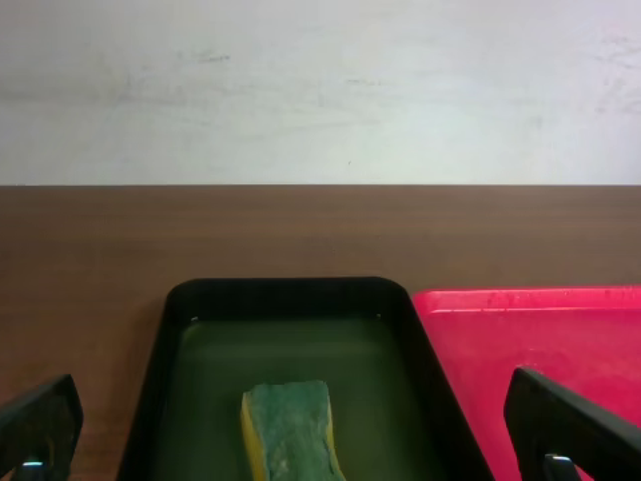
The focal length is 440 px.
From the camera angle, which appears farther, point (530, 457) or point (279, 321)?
point (279, 321)

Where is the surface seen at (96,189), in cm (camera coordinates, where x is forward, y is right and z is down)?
(58.3, -31.0, -7.1)

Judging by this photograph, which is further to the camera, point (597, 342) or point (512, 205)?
point (512, 205)

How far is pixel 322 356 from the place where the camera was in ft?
1.106

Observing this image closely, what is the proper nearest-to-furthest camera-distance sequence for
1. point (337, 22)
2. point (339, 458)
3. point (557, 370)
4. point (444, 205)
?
point (339, 458) → point (557, 370) → point (337, 22) → point (444, 205)

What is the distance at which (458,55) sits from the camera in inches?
22.70

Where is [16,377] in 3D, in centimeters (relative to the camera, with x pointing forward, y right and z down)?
(29.8, -21.9, 9.9)

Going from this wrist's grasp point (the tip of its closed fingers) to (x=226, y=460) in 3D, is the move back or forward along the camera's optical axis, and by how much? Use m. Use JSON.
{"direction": "forward", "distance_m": 0.161}

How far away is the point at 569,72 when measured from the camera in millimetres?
606

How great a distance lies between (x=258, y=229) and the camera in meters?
0.512

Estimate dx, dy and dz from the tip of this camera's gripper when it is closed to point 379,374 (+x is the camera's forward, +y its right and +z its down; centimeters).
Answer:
(22.9, 5.0, 6.6)

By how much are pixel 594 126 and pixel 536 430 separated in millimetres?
699

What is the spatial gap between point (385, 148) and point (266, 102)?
181 mm

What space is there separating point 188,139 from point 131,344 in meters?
0.333

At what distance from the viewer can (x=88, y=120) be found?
554mm

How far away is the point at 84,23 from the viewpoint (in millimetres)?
500

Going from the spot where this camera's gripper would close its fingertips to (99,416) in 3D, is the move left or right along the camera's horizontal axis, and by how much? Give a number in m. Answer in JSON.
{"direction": "left", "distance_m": 0.140}

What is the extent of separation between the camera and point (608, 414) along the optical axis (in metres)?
0.073

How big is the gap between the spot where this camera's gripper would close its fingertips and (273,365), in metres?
0.239

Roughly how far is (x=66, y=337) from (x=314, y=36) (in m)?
0.438

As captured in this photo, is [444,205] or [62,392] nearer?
[62,392]

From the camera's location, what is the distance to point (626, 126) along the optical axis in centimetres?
65.7

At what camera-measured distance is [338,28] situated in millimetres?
541

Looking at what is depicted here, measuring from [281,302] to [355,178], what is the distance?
328mm

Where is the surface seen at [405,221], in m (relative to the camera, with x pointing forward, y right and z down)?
(0.557, 0.107, -0.025)

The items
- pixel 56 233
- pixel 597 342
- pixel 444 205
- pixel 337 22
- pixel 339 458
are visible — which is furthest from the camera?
pixel 444 205

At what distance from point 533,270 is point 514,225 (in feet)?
0.346
